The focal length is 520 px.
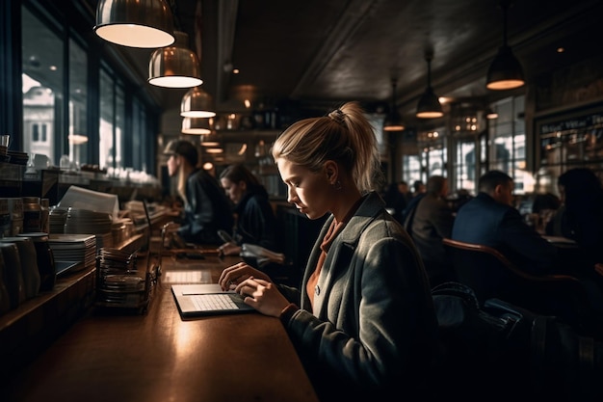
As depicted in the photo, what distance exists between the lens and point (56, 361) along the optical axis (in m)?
1.29

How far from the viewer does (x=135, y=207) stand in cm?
488

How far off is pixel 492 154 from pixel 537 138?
1416 millimetres

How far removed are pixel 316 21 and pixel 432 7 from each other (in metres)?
1.36

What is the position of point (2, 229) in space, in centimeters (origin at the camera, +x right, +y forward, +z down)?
(-99, 172, 10)

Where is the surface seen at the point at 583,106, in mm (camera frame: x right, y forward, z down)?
(4049, 7461, -1357)

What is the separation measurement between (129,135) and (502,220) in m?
7.42

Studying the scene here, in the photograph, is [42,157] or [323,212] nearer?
[323,212]

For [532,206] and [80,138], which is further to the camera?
[532,206]

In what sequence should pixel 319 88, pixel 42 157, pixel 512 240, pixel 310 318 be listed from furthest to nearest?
pixel 319 88, pixel 512 240, pixel 42 157, pixel 310 318

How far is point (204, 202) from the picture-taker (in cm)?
478

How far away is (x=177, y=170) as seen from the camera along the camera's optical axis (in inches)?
211

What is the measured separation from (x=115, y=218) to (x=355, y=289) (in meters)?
2.08

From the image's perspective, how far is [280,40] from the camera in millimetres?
7023

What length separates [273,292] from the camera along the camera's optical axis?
1.74 m

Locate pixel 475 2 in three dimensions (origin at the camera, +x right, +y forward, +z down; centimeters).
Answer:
(185, 552, -211)

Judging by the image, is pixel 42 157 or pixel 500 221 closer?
pixel 42 157

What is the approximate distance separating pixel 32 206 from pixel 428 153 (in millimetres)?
11182

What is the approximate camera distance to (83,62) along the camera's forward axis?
20.7ft

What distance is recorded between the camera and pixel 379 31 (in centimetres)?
650

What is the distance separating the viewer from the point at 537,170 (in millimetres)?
8594

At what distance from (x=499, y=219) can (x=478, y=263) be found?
1.42 ft

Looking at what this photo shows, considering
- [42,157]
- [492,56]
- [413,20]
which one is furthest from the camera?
[492,56]
